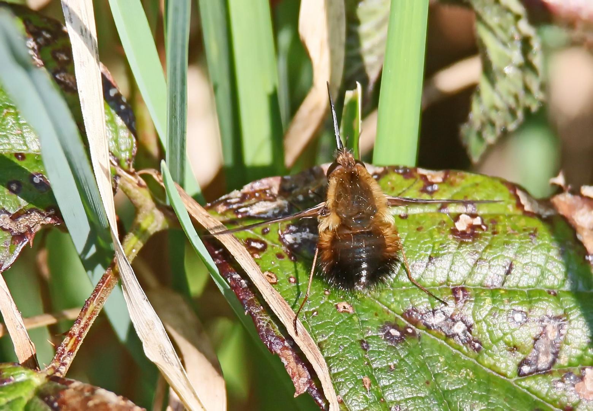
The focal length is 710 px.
width (the bee fly): 2.3 cm
estimated 3D distance, the bee fly @ (354, 225) to the green grass blade @ (200, 245): 1.4 cm
